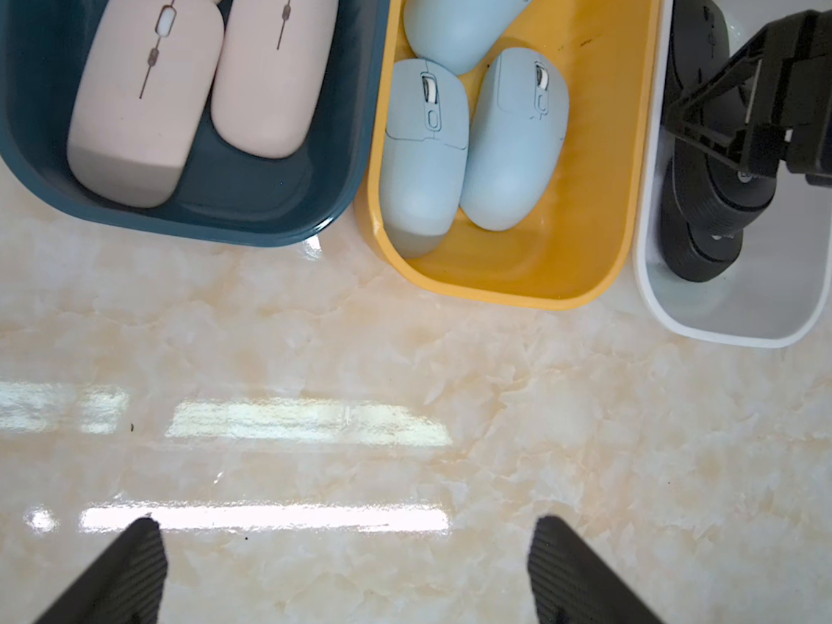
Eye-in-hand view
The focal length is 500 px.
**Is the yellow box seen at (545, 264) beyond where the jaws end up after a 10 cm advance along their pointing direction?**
Yes

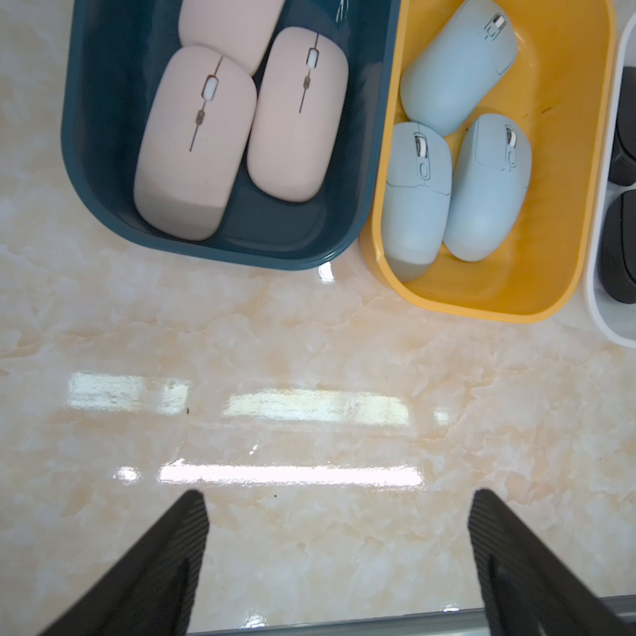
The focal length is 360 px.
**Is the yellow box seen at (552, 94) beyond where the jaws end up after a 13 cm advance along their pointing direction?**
Yes

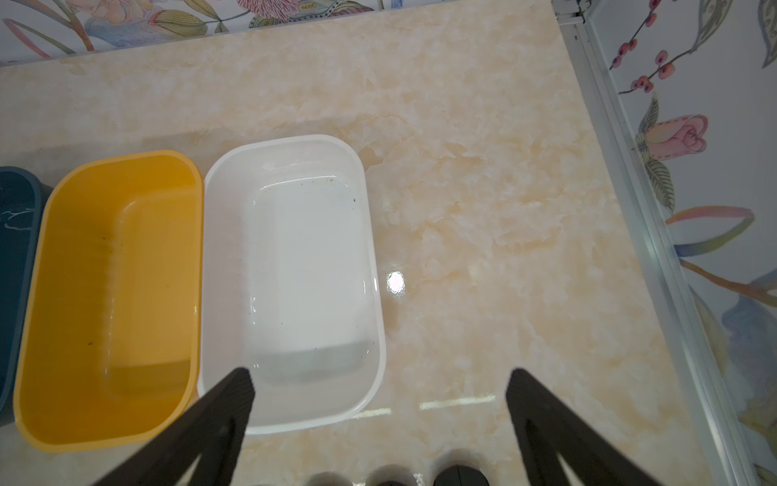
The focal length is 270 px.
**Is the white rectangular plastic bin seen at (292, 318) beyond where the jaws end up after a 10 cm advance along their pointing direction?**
Yes

